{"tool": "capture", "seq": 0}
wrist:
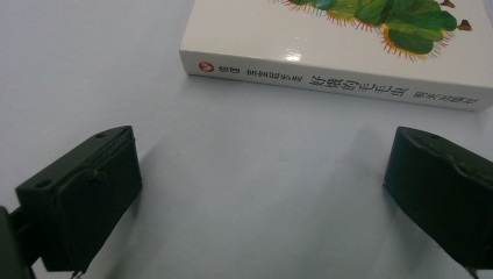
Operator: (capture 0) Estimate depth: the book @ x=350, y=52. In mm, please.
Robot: 101 mm.
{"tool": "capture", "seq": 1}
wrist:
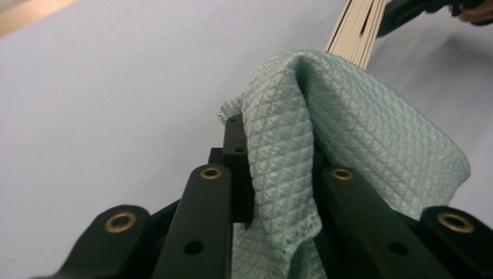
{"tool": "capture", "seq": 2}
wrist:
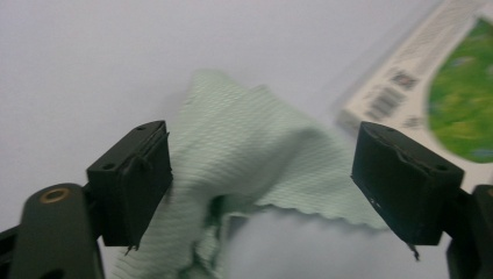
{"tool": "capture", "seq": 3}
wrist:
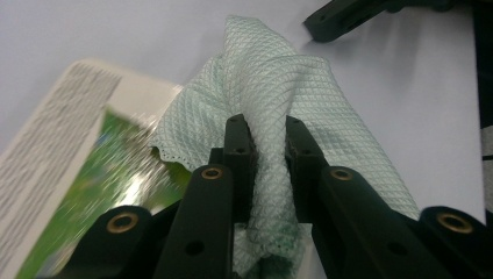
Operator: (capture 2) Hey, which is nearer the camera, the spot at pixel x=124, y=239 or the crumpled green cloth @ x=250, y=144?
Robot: The spot at pixel x=124, y=239.
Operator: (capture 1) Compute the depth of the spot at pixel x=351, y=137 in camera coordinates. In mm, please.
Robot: 89 mm.
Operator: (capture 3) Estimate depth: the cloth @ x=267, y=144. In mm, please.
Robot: 86 mm.
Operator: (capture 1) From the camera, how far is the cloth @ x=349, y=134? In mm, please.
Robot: 89 mm.
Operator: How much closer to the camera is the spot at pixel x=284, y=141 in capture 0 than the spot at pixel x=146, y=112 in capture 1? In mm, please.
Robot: 139 mm.
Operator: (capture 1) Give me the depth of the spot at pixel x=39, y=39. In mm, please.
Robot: 301 mm.
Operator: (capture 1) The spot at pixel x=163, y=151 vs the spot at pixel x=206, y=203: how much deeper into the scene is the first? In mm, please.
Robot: 154 mm.
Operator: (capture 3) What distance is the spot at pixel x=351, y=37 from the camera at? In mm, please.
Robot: 167 mm.
